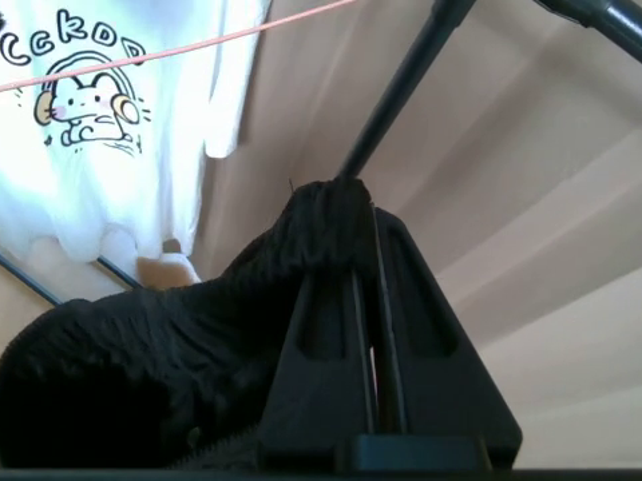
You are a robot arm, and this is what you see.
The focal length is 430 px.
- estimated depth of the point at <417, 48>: 11.7 inches.
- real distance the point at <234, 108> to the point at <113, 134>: 8.3 inches.
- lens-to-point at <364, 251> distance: 3.8 inches.
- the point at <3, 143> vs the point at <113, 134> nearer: The point at <3, 143>.
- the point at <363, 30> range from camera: 22.1 inches.
